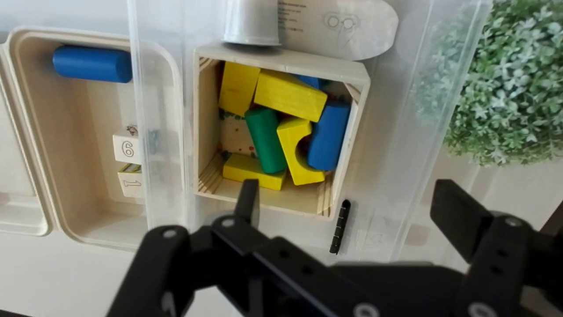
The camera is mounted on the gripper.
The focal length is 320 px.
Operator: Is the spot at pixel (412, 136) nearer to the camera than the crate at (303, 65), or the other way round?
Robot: crate at (303, 65)
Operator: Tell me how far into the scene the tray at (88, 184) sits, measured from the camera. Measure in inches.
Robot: 15.1
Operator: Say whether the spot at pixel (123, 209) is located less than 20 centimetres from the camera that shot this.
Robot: Nope.
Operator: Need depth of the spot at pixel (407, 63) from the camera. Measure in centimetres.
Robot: 28.4
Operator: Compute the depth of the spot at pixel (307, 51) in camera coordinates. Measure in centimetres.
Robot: 28.7
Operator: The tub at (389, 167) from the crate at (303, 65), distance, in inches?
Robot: 6.2
